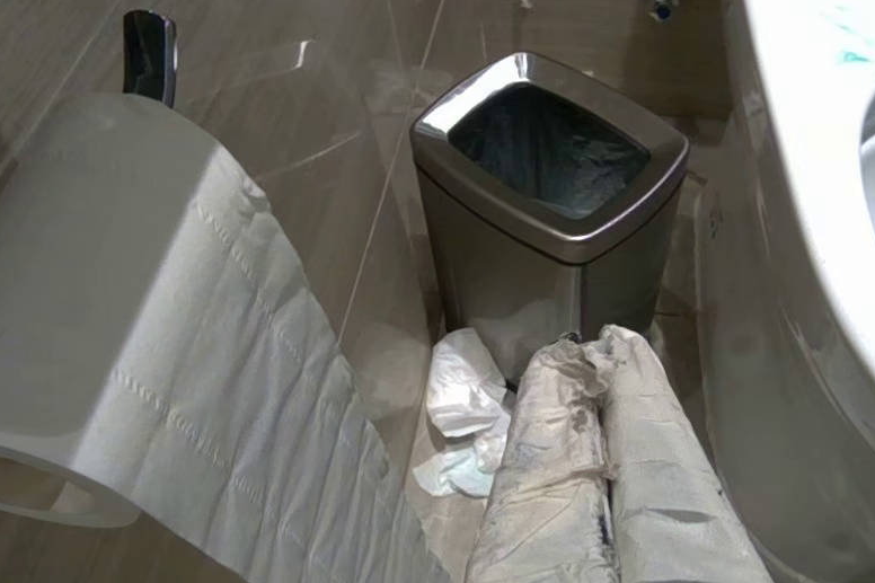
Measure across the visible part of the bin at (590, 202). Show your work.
Real size: about 24.2 cm
Endpoints: (428, 233), (680, 186)
Apparent size = sqrt((680 - 428)^2 + (233 - 186)^2) = 256 px
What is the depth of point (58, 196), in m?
0.179
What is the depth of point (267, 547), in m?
0.238
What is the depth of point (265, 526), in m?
0.235
